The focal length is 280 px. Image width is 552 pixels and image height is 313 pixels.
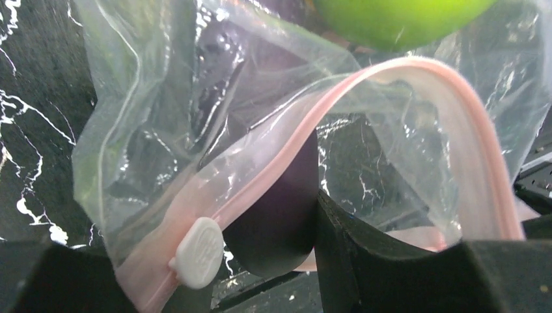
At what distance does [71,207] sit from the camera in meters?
0.174

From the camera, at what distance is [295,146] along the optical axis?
4.30 inches

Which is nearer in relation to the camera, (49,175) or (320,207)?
(320,207)

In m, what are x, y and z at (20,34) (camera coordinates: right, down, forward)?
(-0.127, -0.063, 0.141)

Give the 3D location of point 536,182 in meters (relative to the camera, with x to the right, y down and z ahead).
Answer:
(0.370, 0.033, 0.388)

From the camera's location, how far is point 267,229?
0.114 metres

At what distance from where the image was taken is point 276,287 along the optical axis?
0.268 metres

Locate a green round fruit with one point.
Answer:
[397, 16]

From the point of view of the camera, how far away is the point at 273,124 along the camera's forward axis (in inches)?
4.24

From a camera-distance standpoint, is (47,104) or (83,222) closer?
(47,104)

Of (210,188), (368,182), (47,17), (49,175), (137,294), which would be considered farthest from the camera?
(368,182)

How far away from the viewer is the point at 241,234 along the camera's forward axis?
116mm

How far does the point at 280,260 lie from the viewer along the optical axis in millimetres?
121

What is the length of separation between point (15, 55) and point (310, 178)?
0.162 metres

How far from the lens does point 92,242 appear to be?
0.607 feet

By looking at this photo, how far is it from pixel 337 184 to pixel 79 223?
19.8 cm

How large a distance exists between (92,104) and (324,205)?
144 millimetres

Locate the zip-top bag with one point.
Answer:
(150, 130)

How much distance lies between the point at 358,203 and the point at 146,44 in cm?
22.1

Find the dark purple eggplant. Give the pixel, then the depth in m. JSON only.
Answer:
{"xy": [280, 208], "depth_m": 0.112}
